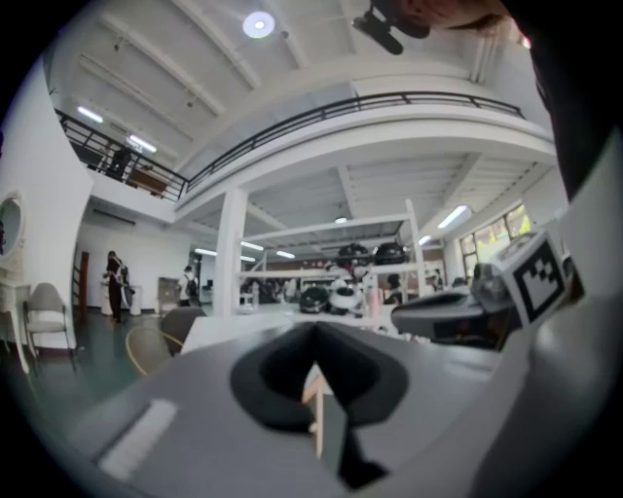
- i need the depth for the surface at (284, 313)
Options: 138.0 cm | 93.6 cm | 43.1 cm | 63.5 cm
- 138.0 cm
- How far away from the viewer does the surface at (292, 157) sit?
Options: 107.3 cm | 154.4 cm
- 154.4 cm
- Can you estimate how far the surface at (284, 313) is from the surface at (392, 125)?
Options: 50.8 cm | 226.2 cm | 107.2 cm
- 226.2 cm
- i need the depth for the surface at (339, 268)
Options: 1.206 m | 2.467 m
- 1.206 m
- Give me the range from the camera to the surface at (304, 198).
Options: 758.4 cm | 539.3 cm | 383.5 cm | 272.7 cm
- 272.7 cm
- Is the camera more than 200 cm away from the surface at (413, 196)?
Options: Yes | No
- Yes
